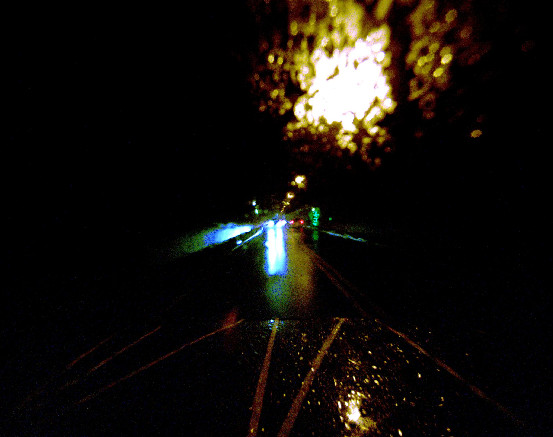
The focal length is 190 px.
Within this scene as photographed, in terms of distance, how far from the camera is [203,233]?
382 inches

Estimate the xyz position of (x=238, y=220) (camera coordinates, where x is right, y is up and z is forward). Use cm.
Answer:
(-367, -1, 1819)

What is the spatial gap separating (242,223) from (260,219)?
22061 millimetres

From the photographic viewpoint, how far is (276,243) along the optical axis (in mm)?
13159

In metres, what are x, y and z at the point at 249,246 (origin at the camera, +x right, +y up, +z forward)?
(-1.82, -1.65, 12.57)

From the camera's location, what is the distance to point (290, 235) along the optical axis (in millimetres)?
20686

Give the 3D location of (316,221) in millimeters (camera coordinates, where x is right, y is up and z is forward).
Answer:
(6855, -166, 34347)

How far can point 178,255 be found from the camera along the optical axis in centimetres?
699

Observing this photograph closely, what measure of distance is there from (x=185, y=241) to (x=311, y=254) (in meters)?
5.48

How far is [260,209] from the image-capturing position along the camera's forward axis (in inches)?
1562

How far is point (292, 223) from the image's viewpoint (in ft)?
107

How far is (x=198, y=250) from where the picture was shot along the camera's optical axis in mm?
8697

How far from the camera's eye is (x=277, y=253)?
9.62 metres

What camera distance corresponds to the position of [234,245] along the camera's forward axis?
38.6 ft
